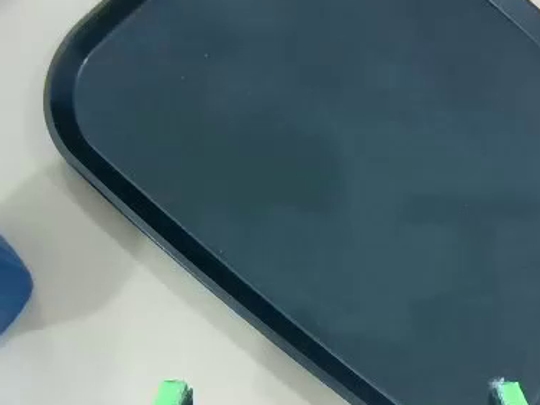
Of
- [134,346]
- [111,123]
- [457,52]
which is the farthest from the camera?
[457,52]

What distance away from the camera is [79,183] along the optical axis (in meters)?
0.265

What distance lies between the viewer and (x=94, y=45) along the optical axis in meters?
0.278

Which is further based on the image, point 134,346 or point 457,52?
point 457,52

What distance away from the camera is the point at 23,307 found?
24.9cm

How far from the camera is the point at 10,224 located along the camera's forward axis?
25.8 cm

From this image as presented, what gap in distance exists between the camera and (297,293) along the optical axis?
0.257 metres

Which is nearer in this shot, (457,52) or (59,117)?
(59,117)

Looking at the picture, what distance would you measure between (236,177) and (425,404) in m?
0.154

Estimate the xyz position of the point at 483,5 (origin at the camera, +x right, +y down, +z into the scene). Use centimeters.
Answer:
(13.5, -13.2, 30.5)

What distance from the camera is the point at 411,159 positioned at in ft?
0.910

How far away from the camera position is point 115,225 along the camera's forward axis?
0.859 feet

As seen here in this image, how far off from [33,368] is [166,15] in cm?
20.6

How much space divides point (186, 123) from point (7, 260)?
11.5 centimetres

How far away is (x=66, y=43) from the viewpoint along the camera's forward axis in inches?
10.43

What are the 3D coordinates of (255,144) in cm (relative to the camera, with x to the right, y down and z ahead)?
(-0.8, -3.0, 27.3)

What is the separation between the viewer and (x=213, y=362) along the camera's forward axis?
0.818 ft

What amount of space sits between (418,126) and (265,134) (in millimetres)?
86

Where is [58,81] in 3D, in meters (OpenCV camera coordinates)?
(-0.116, -0.066, 0.263)

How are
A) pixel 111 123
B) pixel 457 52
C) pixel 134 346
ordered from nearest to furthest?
pixel 134 346
pixel 111 123
pixel 457 52

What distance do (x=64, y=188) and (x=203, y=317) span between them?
0.101 meters

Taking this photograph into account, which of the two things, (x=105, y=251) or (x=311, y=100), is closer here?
(x=105, y=251)

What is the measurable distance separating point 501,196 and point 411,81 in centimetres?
8.5
